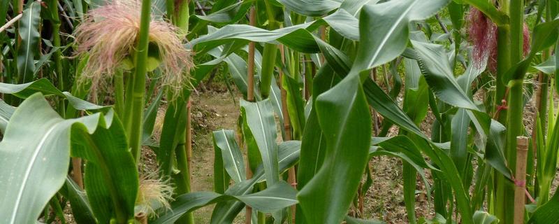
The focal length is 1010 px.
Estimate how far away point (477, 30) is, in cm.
360.2
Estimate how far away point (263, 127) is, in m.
3.764
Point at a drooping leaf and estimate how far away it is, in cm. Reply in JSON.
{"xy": [263, 135], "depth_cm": 373.2}
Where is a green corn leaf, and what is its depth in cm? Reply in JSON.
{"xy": [280, 36], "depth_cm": 321.7}
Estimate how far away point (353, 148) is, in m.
2.600
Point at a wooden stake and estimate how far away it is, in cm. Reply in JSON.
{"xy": [251, 60], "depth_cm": 398.1}
